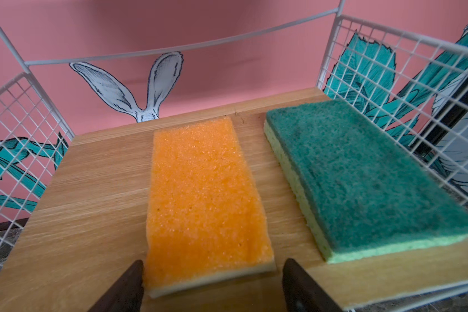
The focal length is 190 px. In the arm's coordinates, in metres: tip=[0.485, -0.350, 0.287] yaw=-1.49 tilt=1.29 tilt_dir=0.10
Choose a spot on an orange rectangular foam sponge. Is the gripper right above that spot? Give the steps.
Orange rectangular foam sponge: pixel (205, 196)
Spot straight below the gripper: (210, 270)
Offset right in the picture ≈ -0.002 m
Offset up in the picture ≈ 0.037 m
Picture right, in the arm's axes = (cos(yaw), sin(yaw)) = (cos(-1.49), sin(-1.49)) = (0.081, -0.997)
Picture up, in the arm's axes = (-sin(yaw), cos(yaw)) = (0.997, 0.081)
Move = offset right * picture right + offset up * picture up = -0.002 * (0.081, -0.997) + 0.037 * (0.997, 0.081) = (0.037, 0.005) m
Target = tip + move = (0.485, -0.350) + (0.037, 0.005) = (0.522, -0.345) m
Length of the move = sqrt(0.037^2 + 0.005^2) = 0.037 m
Lined up (within 0.02 m)? 0.037 >= 0.02, so no
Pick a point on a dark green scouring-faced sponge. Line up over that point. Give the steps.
Dark green scouring-faced sponge: pixel (361, 179)
Spot straight below the gripper: (210, 270)
Offset right in the picture ≈ 0.090 m
Offset up in the picture ≈ 0.038 m
Picture right, in the arm's axes = (cos(yaw), sin(yaw)) = (cos(-1.49), sin(-1.49)) = (0.081, -0.997)
Picture up, in the arm's axes = (-sin(yaw), cos(yaw)) = (0.997, 0.081)
Move = offset right * picture right + offset up * picture up = 0.090 * (0.081, -0.997) + 0.038 * (0.997, 0.081) = (0.045, -0.087) m
Target = tip + move = (0.485, -0.350) + (0.045, -0.087) = (0.530, -0.437) m
Length of the move = sqrt(0.045^2 + (-0.087)^2) = 0.098 m
Lined up to begin with (within 0.02 m)? 0.098 >= 0.02, so no
